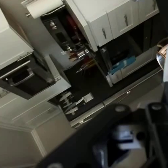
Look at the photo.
* **camera proximity the spot at pixel (47,1) vs the spot at pixel (117,37):** the spot at pixel (47,1)
* **Euclidean the spot at pixel (57,129)–the paper roll at pixel (46,4):** 7ft
* **the spot at pixel (136,43) camera distance:** 8ft
* **larger camera distance the spot at pixel (4,137) or the spot at pixel (56,4):** the spot at pixel (4,137)
